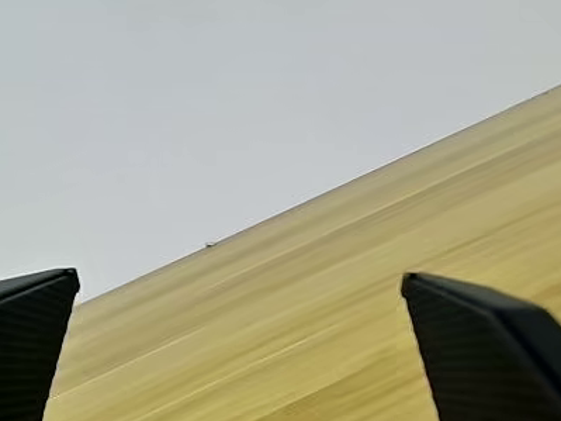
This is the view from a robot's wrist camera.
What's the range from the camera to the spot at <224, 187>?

0.726 m

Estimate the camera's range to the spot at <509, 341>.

0.062 m

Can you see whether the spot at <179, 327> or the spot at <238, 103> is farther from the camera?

the spot at <238, 103>

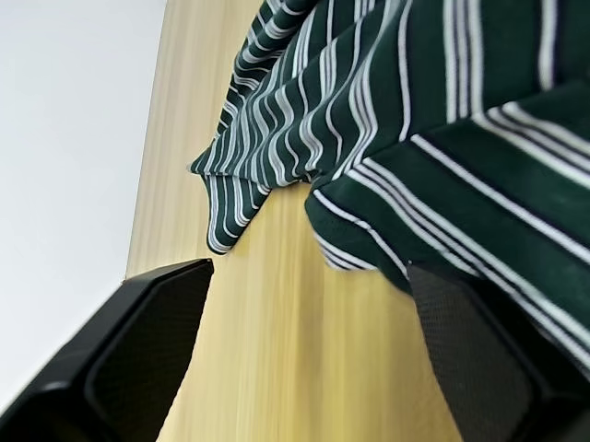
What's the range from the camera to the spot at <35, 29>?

0.590 m

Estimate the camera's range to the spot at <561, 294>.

0.072 m

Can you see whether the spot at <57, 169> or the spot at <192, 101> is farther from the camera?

the spot at <57, 169>

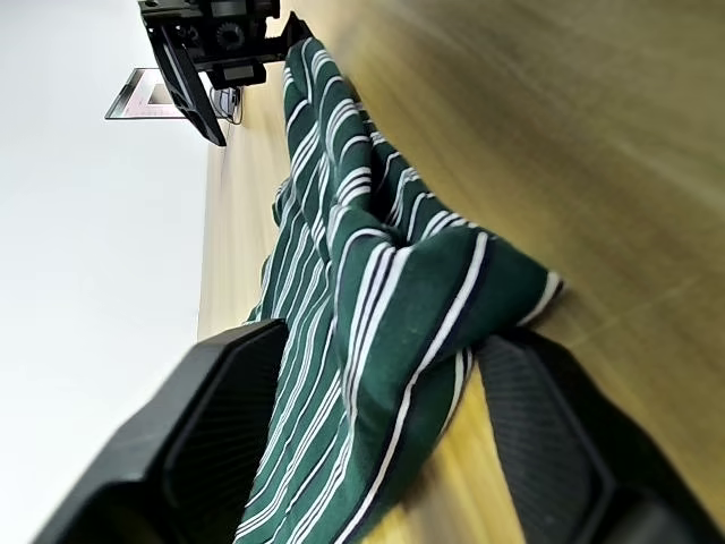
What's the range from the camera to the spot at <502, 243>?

0.081 m

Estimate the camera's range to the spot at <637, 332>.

0.068 m

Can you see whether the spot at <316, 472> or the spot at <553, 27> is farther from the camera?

the spot at <316, 472>

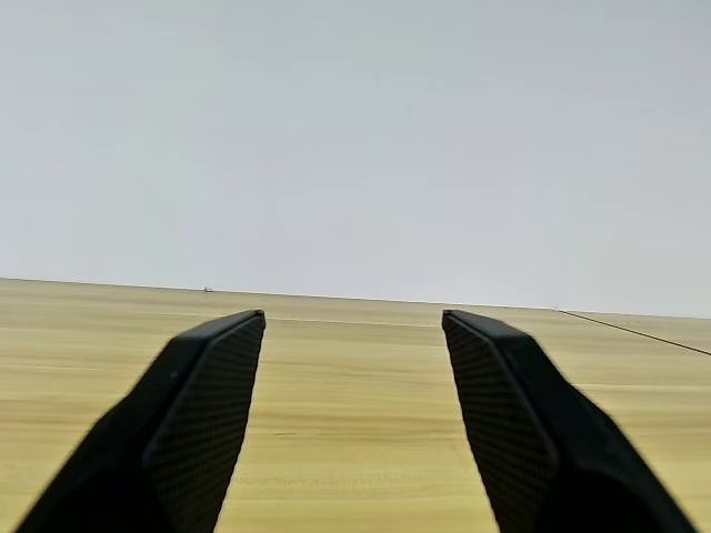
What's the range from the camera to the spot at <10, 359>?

0.339 m

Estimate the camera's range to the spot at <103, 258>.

0.694 m

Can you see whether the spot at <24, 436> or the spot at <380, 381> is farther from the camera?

the spot at <380, 381>

